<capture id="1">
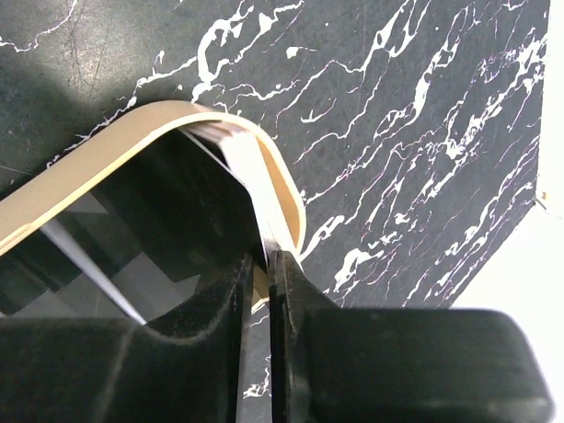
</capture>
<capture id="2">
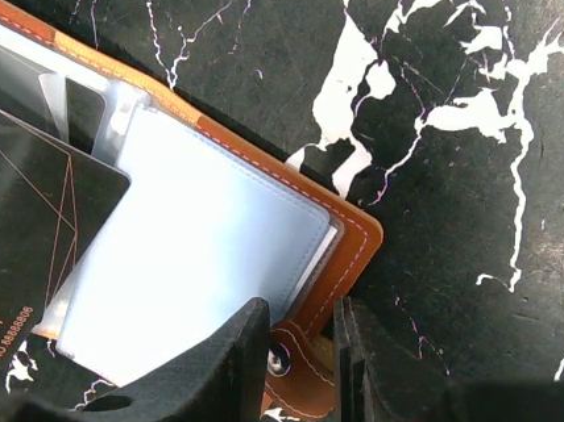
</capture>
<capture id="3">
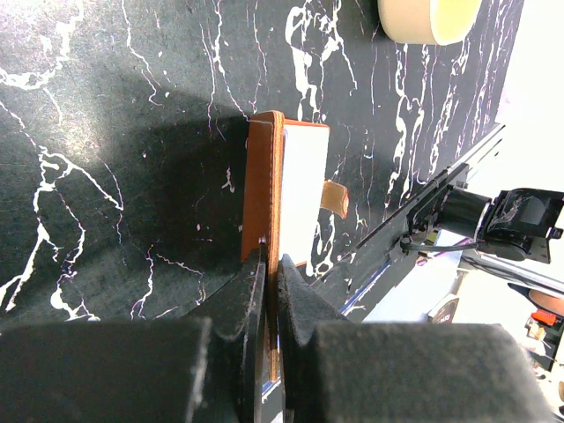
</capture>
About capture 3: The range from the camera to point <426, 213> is 46 centimeters.
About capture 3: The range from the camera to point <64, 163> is 13 centimeters.
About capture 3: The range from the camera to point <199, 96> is 17 centimeters.
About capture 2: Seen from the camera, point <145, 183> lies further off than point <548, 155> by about 3 centimeters.
